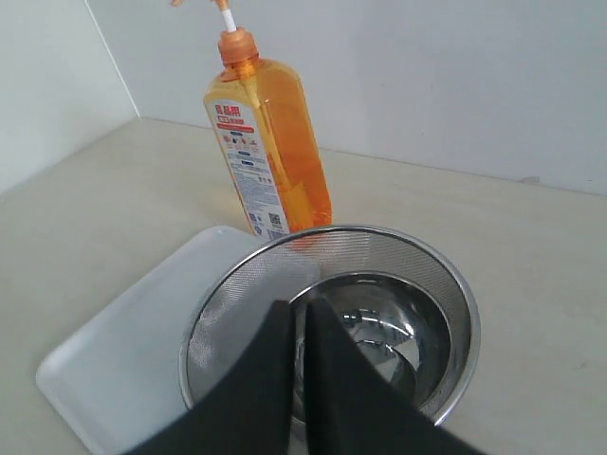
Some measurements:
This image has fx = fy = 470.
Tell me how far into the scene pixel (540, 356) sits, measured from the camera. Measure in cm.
Looks like 37.6 centimeters.
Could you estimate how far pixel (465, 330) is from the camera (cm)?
32.4 centimeters or so.
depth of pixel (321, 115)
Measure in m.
The camera is 0.682 meters from pixel (321, 115).
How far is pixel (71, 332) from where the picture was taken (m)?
I'd estimate 0.521 meters.
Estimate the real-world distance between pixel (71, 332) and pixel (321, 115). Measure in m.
0.424 meters
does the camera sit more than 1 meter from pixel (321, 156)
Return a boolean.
false
